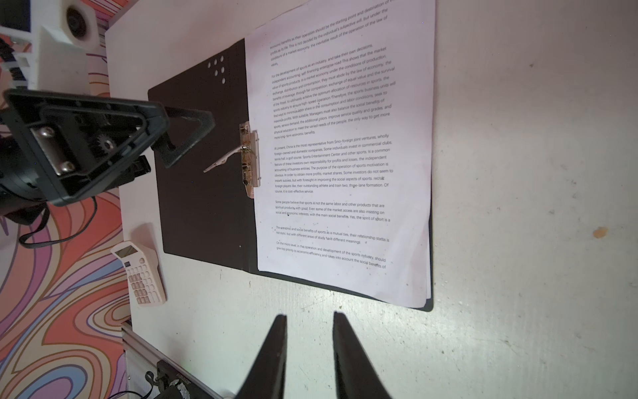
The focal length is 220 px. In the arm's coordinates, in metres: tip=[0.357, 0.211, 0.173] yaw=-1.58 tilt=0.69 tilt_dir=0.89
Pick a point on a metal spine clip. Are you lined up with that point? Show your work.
Metal spine clip: at (250, 159)
Going straight down, the gripper lands at: (388, 243)
Offset right in the picture ~ -0.190 m
Offset up in the picture ~ 0.089 m
Picture right, in the arm's axes = (cos(yaw), sin(yaw)) = (cos(-1.58), sin(-1.58)) = (-0.009, -1.000)
Picture up, in the arm's axes = (-sin(yaw), cos(yaw)) = (1.000, -0.009)
Move = offset right * picture right + offset up * picture up = -0.190 * (-0.009, -1.000) + 0.089 * (1.000, -0.009) = (0.091, 0.189) m
Target = tip + move = (0.357, 0.211) + (0.091, 0.189) = (0.448, 0.400) m
Length of the move = sqrt(0.091**2 + 0.189**2) = 0.210 m
Lined up (within 0.02 m)? 0.210 >= 0.02, so no
